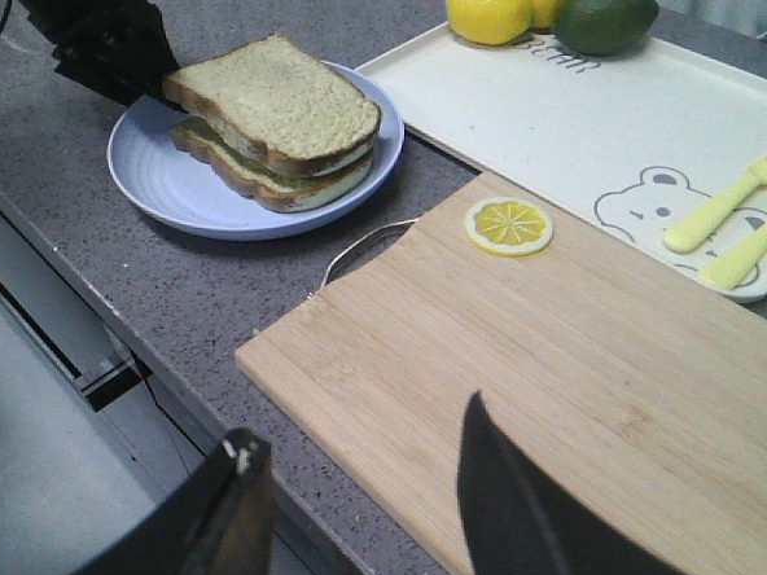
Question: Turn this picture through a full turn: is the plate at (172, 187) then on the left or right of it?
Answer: Left

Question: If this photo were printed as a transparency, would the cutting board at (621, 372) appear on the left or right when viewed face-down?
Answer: Left

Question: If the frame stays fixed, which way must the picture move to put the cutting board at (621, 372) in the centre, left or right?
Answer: Left

